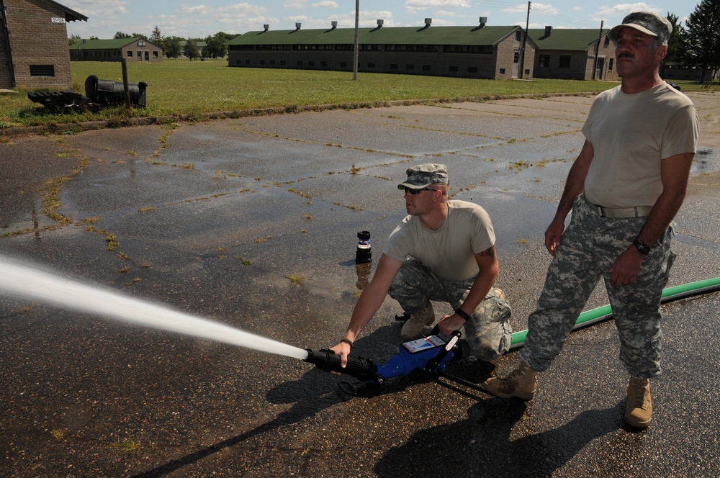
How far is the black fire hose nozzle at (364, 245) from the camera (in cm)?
547.7
